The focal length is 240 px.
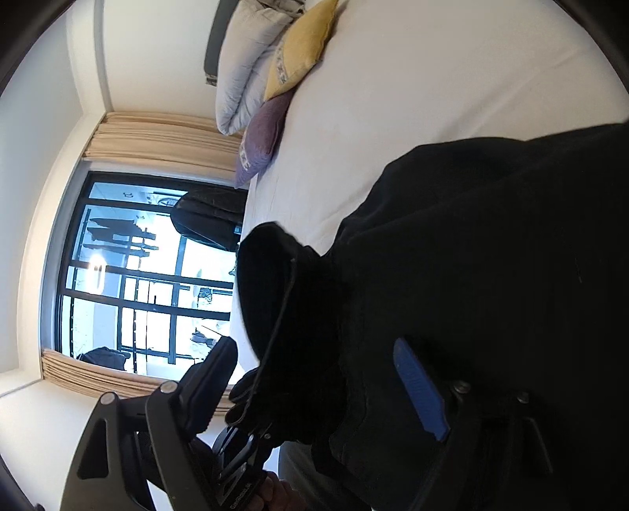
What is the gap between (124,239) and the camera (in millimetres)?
2098

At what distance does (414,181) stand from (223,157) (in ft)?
6.995

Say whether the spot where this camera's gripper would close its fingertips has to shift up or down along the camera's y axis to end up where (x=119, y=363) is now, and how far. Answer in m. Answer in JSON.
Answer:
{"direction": "down", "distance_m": 1.061}

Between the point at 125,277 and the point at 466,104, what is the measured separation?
291.5 cm

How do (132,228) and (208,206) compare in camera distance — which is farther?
(132,228)

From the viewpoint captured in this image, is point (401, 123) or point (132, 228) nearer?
point (401, 123)

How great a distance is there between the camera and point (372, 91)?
251 millimetres

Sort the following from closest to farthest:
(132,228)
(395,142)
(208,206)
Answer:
(395,142), (208,206), (132,228)

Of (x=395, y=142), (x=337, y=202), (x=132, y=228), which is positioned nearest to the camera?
(x=395, y=142)

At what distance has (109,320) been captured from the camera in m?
2.369

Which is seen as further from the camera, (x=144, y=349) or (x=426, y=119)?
(x=144, y=349)

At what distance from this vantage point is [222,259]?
2.551 metres

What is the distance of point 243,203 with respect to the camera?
176.1 cm

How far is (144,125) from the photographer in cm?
150.1

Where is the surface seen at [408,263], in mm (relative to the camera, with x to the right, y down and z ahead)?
(53, -5, 131)

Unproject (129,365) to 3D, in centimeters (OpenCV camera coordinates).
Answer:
(-250.8, 126.2, 238.6)

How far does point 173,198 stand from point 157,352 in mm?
1983

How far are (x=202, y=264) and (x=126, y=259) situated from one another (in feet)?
3.140

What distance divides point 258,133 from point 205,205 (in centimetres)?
110.2

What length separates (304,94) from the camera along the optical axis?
0.591m

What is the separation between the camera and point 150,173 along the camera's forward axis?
1.654 m

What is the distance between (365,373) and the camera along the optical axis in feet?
0.492

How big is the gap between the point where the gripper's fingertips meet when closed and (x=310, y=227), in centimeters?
27.8

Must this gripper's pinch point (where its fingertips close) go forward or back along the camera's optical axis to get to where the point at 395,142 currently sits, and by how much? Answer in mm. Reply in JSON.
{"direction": "forward", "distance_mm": 76}

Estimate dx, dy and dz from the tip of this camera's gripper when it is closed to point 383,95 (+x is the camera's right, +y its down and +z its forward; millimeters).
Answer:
(82, -250, 97)

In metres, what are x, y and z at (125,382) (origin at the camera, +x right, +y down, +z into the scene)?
(-1.490, 0.863, 1.312)

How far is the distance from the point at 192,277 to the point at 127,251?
0.885m
